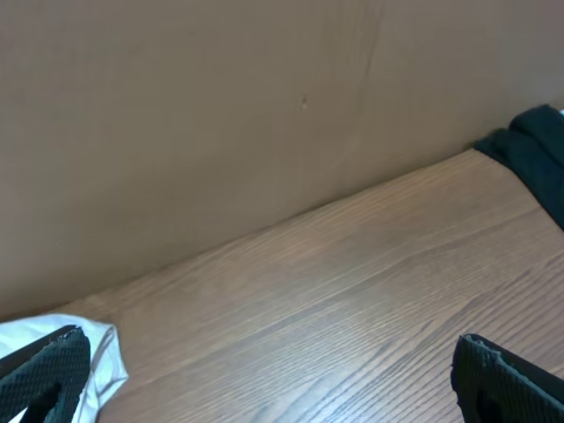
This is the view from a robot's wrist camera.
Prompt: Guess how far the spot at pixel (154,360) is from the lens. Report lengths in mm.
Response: It's 509 mm away.

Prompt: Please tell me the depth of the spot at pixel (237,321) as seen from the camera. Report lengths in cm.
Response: Somewhere near 54.6 cm.

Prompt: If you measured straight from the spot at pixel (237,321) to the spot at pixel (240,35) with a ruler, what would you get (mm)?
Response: It's about 374 mm.

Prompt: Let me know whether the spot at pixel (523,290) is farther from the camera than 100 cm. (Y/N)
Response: N

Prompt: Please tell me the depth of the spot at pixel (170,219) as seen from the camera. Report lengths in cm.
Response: It's roughly 52.2 cm from the lens.

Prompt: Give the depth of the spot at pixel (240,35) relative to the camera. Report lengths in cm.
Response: Approximately 36.9 cm.

